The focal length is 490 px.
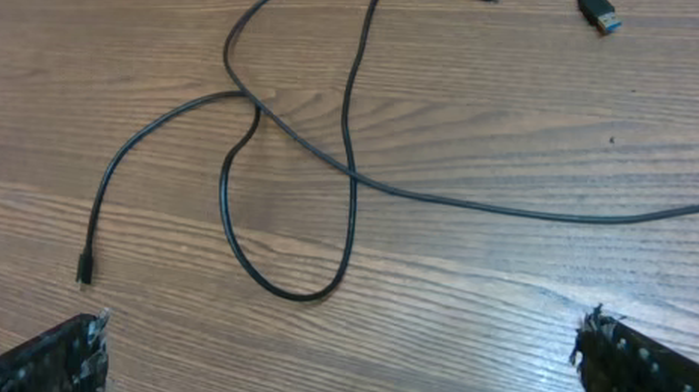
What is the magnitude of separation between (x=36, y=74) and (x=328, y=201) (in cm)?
34.0

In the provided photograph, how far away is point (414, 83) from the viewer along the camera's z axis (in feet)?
1.257

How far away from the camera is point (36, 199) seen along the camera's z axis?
41.6cm

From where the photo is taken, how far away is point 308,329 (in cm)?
33.0

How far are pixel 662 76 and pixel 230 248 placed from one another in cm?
33.5

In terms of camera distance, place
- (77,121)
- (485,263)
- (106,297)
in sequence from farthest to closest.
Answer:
(77,121)
(106,297)
(485,263)

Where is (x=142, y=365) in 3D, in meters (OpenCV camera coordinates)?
(-0.143, 0.117, 0.344)

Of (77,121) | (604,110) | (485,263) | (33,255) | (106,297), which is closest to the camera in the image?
(485,263)

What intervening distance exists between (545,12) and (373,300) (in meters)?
0.263

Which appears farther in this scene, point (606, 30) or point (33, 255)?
point (33, 255)

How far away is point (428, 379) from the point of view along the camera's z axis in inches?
11.98

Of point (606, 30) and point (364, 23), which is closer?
point (606, 30)

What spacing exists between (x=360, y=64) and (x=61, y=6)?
348mm

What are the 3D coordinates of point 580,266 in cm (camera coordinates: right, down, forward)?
(14.5, 4.4, 30.9)

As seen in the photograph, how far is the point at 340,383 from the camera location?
12.33 inches

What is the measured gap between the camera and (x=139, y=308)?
1.180ft

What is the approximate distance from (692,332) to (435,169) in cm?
18.1

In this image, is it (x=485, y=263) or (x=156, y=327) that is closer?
(x=485, y=263)

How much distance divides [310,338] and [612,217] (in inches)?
8.28

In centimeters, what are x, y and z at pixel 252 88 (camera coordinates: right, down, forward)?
(-8.2, -9.2, 41.4)

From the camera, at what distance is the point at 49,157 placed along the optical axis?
432mm

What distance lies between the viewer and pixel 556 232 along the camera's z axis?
1.049ft

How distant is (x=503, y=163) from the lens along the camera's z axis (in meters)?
0.344
